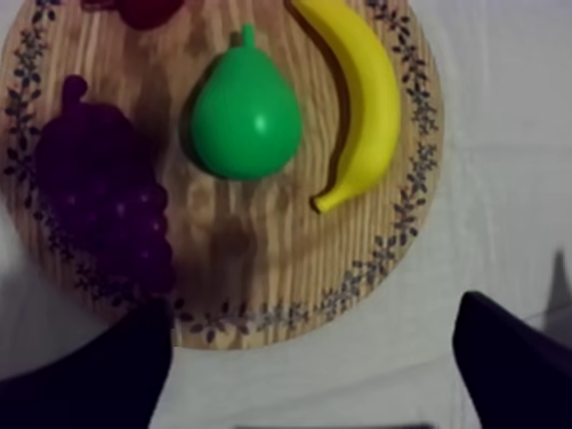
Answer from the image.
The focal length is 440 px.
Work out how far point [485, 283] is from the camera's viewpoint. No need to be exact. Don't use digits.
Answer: Thirty-eight centimetres.
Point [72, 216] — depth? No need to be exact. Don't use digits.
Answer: Twenty-two centimetres.
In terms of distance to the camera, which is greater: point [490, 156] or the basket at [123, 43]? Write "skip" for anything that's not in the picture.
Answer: skip
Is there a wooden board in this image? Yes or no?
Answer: Yes.
